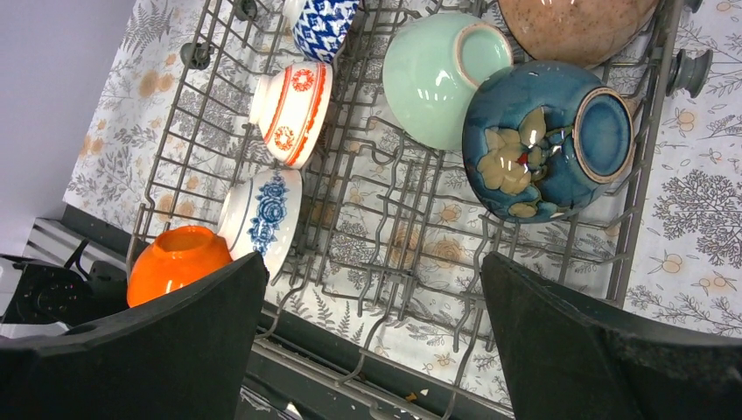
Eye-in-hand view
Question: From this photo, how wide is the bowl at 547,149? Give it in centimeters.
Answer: 11.1 centimeters.

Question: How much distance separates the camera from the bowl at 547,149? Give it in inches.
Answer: 9.2 inches.

